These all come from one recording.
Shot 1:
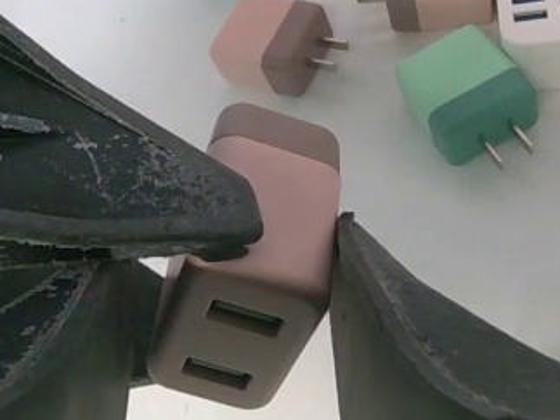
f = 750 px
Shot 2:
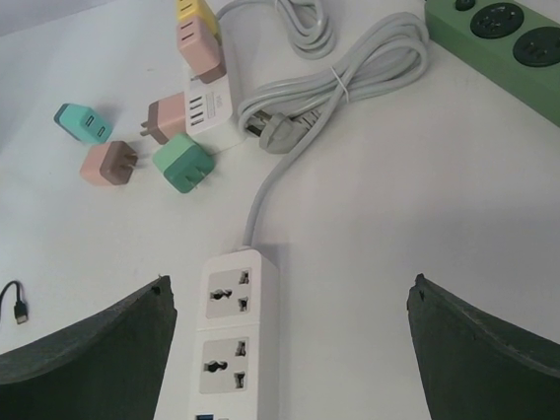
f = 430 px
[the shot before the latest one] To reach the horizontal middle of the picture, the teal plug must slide left.
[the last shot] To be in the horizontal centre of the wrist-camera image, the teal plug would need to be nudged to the right.
